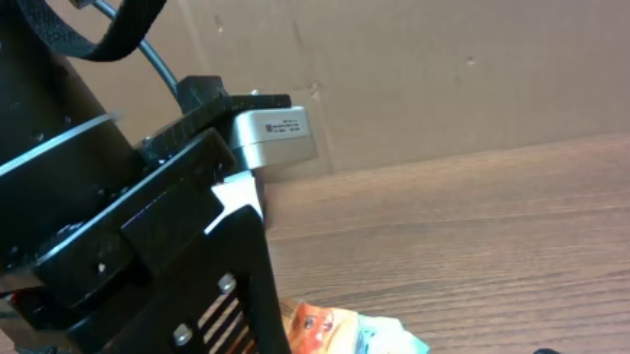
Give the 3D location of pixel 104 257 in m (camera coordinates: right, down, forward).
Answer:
(-0.050, 0.019, 0.109)

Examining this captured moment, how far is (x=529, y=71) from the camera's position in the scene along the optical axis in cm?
54.6

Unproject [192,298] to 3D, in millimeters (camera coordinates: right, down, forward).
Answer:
(-35, 35, 131)

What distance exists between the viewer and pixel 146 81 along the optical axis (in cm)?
66.5

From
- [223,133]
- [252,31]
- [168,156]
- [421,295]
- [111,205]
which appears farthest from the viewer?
[252,31]

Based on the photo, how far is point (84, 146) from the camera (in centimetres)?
13.1

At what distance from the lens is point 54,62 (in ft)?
0.449

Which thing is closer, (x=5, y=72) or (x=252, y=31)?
(x=5, y=72)

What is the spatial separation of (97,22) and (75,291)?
626mm

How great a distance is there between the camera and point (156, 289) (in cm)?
12.3

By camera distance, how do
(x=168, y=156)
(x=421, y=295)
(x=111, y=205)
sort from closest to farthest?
1. (x=111, y=205)
2. (x=168, y=156)
3. (x=421, y=295)

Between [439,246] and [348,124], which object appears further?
[348,124]

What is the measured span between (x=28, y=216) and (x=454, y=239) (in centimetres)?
38.7

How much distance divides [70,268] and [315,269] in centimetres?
36.4

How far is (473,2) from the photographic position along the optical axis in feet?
1.733

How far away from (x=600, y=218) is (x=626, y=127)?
193 millimetres

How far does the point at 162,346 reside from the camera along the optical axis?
0.122 meters

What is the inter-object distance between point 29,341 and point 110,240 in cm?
4.7

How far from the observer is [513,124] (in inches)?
22.66

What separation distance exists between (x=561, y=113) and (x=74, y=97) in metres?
0.555

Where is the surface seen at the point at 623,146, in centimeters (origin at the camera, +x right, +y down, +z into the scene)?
(34.0, -3.3, 52.5)

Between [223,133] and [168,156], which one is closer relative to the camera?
[168,156]

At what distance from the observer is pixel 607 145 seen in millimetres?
538
